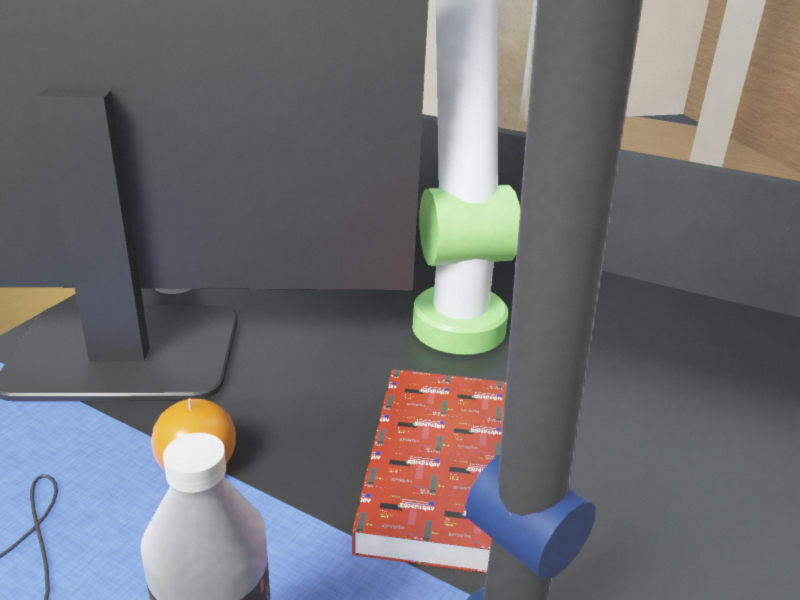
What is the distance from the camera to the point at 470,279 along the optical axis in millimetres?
806

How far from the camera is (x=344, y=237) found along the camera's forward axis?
2.466 feet

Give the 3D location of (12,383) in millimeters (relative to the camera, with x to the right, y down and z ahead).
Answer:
(-375, 81, 740)

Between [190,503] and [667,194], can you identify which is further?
[667,194]

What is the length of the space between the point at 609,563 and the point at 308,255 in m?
0.392

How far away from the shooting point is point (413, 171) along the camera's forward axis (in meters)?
0.721

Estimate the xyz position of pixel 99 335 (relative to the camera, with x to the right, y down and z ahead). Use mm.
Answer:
(-299, 35, 761)

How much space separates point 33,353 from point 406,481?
425mm

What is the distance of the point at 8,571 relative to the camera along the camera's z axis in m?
0.561

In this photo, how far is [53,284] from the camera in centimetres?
76.0

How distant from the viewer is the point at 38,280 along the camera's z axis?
756 mm

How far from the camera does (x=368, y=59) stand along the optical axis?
0.667 m

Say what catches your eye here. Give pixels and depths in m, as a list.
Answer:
- bottle (204, 531): 0.390 m

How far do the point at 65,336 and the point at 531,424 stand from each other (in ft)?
1.967

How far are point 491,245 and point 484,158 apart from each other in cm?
8.8

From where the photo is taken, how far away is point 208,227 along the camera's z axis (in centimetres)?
73.8

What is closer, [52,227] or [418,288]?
[52,227]

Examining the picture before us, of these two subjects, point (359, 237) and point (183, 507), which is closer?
point (183, 507)
